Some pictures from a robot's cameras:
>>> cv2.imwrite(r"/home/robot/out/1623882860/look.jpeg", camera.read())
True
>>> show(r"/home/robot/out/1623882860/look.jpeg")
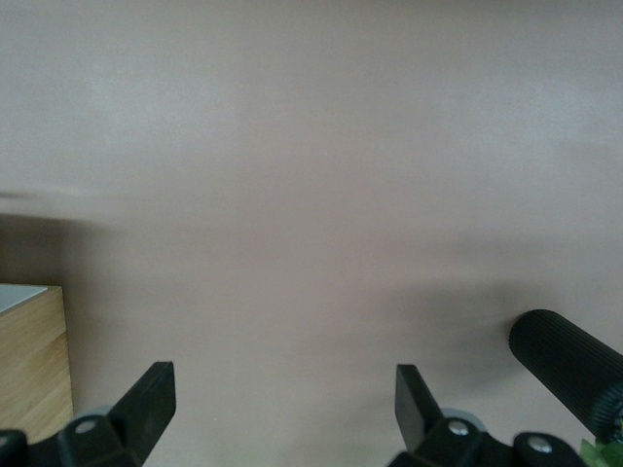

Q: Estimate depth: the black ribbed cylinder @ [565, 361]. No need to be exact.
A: 18 inches
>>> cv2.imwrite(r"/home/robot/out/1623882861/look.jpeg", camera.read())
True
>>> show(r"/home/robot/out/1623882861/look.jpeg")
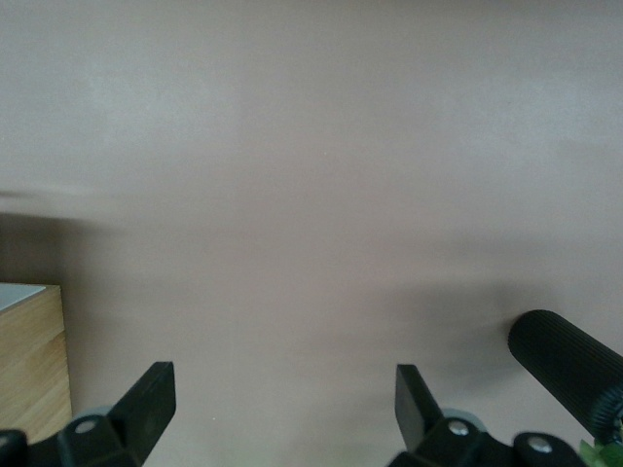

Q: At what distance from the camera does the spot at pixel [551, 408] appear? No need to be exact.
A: 24 inches
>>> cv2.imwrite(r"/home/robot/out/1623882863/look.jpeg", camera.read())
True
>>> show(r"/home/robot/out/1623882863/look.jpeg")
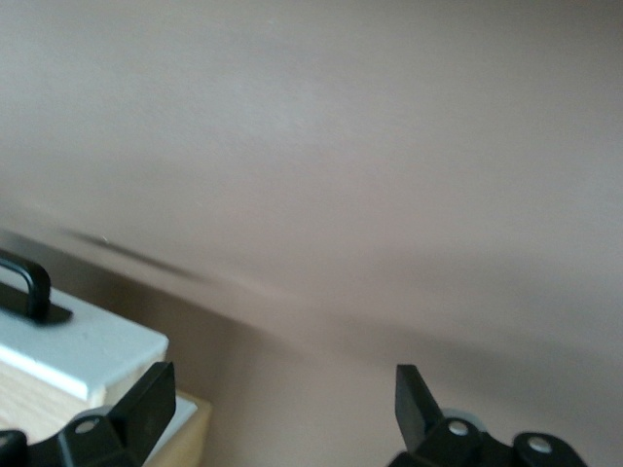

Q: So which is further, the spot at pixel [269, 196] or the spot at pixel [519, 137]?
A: The spot at pixel [269, 196]
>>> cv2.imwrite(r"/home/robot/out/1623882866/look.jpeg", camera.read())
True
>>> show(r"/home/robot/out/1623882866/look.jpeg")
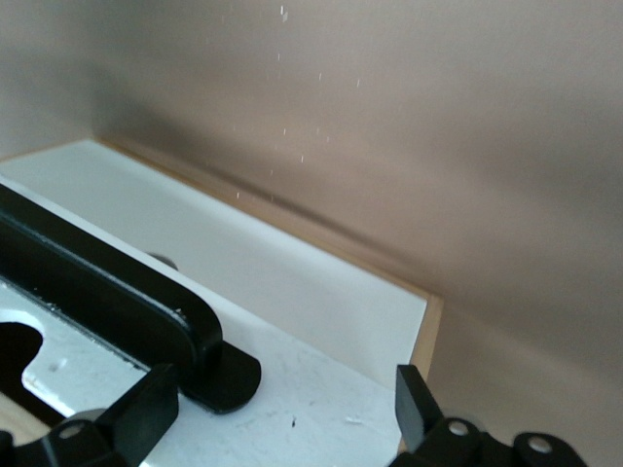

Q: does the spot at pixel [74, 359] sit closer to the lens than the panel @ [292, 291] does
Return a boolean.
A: True
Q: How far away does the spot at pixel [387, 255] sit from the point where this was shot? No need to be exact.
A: 11 inches
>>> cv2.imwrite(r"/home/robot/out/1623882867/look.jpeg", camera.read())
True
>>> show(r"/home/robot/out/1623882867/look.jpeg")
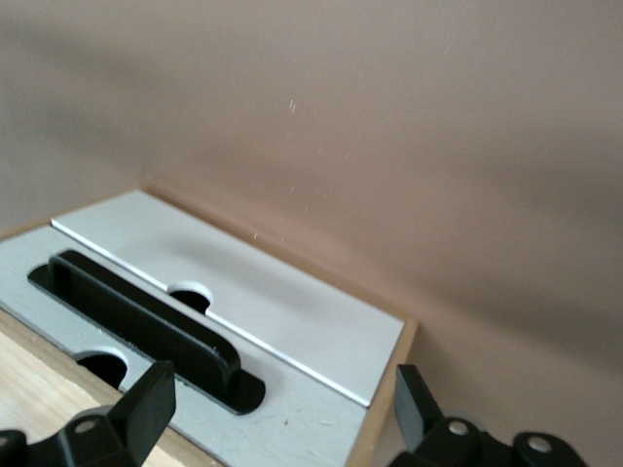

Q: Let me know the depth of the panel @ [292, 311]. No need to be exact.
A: 12 inches
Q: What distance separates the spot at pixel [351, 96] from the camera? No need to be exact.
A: 11 inches
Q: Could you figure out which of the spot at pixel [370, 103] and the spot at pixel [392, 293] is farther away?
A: The spot at pixel [392, 293]
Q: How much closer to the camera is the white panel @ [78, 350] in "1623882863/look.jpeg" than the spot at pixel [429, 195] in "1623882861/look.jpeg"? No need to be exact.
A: 11 inches
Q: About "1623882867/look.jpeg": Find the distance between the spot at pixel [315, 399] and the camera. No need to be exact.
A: 10 inches
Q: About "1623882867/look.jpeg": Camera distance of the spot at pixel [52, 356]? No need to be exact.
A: 9 inches
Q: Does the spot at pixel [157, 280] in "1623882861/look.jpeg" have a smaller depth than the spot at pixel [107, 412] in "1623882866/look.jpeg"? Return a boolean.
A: False
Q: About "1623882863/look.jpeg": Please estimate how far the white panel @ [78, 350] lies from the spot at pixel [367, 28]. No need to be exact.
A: 14 inches
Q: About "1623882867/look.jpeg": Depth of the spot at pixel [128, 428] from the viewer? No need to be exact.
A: 4 inches
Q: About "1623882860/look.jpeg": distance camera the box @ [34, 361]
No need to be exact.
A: 21 inches
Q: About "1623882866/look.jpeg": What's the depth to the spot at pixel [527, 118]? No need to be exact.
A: 8 inches
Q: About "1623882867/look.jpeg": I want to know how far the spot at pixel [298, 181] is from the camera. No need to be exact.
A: 13 inches
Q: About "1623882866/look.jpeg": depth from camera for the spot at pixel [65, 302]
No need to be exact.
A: 7 inches
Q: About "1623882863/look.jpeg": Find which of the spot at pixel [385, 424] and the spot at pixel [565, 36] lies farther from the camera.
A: The spot at pixel [385, 424]
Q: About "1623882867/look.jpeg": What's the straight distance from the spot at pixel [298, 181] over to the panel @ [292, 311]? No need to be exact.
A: 5 inches
